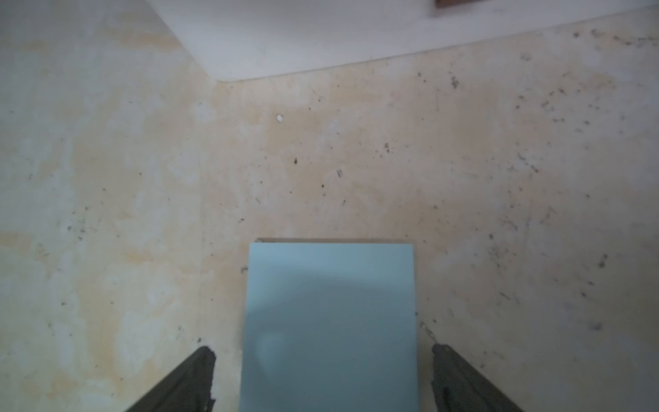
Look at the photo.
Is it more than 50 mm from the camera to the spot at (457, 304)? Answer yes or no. Yes
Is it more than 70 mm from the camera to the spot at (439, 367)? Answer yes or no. Yes
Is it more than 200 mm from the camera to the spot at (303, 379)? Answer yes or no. No
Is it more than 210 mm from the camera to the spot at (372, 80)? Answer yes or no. No
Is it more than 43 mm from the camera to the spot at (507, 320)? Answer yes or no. Yes
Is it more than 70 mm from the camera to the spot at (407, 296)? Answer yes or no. Yes
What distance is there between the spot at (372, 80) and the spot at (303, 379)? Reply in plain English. 135 mm
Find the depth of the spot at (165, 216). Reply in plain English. The spot at (165, 216) sits about 126 mm away.
